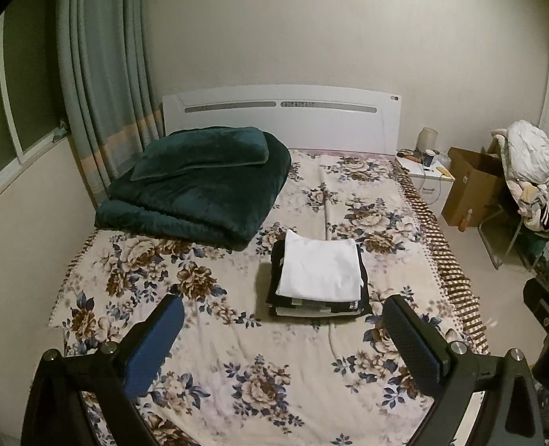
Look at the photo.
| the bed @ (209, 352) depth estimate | 24.4 in |
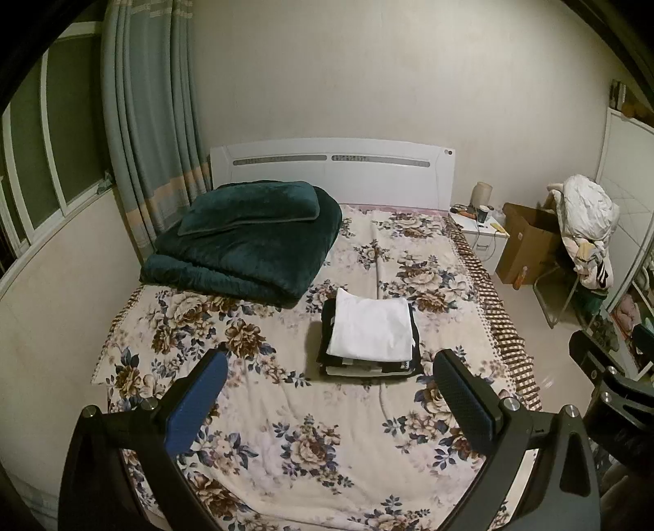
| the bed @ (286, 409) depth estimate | 25.1 in |
